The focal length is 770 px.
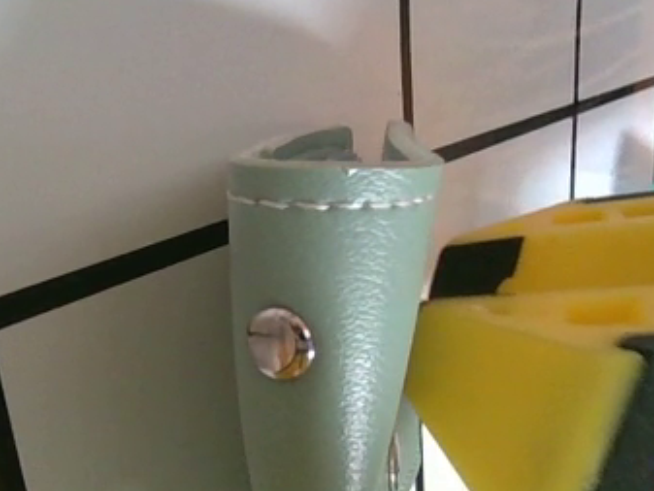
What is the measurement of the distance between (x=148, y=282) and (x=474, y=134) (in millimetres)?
104

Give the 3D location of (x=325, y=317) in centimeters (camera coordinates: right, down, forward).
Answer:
(0.0, 0.6, 6.6)

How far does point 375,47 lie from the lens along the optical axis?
148 millimetres

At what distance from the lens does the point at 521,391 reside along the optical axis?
0.100 meters

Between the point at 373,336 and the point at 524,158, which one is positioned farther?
the point at 524,158

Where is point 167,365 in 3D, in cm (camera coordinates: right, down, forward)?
(-2.4, 1.8, 11.3)

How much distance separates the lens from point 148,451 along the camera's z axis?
111 millimetres

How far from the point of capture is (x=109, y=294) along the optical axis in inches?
4.04

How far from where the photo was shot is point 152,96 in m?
0.105

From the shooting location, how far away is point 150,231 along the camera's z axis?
4.23 inches

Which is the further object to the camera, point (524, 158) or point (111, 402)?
point (524, 158)

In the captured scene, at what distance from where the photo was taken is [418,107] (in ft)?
0.538

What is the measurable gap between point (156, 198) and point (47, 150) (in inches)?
0.72

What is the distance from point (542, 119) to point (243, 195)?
6.70 inches

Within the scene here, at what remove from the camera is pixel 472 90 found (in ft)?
0.601

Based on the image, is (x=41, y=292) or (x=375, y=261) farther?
(x=41, y=292)

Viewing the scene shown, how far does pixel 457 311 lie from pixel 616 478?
32mm
